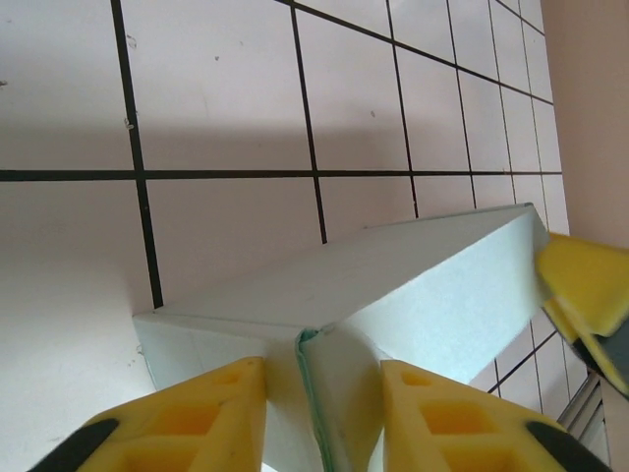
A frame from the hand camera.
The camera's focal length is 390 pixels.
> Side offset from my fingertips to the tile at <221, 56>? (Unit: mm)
That's 47 millimeters to the left.
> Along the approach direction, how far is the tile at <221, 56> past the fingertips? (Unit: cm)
About 14.1 centimeters along the axis.
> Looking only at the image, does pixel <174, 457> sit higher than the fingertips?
No.
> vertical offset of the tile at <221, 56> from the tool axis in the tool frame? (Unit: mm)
You'd move 68 millimeters up.
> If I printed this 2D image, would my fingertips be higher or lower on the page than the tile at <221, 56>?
The fingertips are lower in the 2D image.
